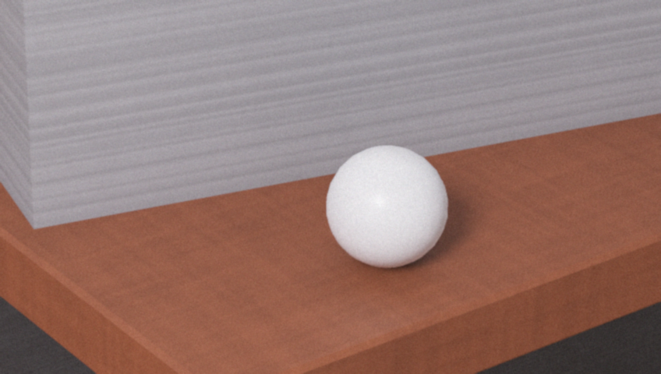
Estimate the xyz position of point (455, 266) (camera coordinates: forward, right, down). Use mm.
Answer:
(895, 44, 28)

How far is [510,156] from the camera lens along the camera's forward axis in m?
0.974

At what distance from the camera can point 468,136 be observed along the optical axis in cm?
97.7

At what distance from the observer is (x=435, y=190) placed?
87.6 cm

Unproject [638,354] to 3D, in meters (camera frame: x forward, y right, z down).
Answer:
(2.178, 0.265, 0.145)

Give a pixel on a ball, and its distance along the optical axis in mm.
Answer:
(387,206), 867 mm

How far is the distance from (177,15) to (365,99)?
8.8cm

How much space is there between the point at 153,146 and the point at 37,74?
56 millimetres

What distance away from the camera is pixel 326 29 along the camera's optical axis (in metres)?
0.930

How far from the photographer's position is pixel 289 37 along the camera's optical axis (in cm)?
92.5

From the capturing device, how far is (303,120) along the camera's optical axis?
94.3 centimetres

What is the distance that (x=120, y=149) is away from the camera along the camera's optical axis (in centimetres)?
91.6

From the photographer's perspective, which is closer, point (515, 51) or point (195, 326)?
point (195, 326)

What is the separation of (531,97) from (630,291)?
101 mm

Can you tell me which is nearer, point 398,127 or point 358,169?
point 358,169

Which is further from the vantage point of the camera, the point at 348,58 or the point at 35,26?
the point at 348,58

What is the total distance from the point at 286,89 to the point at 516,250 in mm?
106

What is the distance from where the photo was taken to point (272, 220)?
924mm
